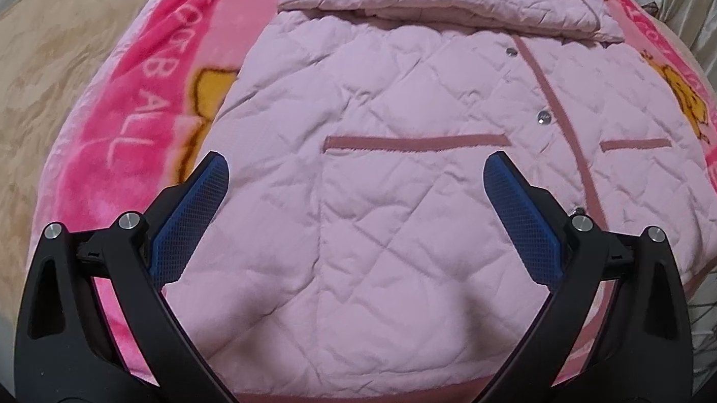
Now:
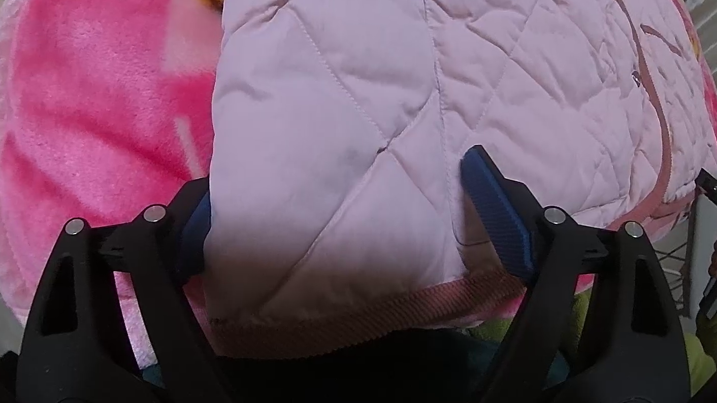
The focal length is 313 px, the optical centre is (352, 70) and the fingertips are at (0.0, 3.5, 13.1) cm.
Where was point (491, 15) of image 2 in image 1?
[374, 214]
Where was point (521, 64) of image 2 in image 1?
[396, 253]
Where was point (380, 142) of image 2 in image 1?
[264, 310]
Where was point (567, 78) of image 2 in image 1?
[445, 259]
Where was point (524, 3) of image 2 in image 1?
[411, 196]
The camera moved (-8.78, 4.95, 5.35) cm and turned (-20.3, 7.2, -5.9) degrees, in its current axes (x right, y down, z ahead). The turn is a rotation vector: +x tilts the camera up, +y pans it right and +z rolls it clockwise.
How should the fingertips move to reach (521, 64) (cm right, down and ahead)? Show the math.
In image 1: (396, 253)
Lens distortion: too large to triangulate
Estimated depth: about 13.6 cm
Right of the camera: about 8.2 cm
Down from the camera: about -0.3 cm
From the fingertips = (right, down, depth) - fingertips = (8.2, -0.3, 13.6) - (0.0, 3.5, 13.1) = (8.2, -3.8, 0.5) cm
Would closing now pinch that exact spot? no
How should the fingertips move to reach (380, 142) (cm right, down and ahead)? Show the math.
In image 1: (264, 310)
Lens distortion: too large to triangulate
Estimated depth: about 10.6 cm
Right of the camera = (x - centre x) * depth / focal length = (380 - 352) * 10.6 / 313 = 0.9 cm
Down from the camera = (y - centre y) * depth / focal length = (142 - 70) * 10.6 / 313 = 2.4 cm
From the fingertips = (right, down, depth) - fingertips = (0.9, 2.4, 10.6) - (0.0, 3.5, 13.1) = (0.9, -1.1, -2.5) cm
Would closing now pinch that exact spot? maybe
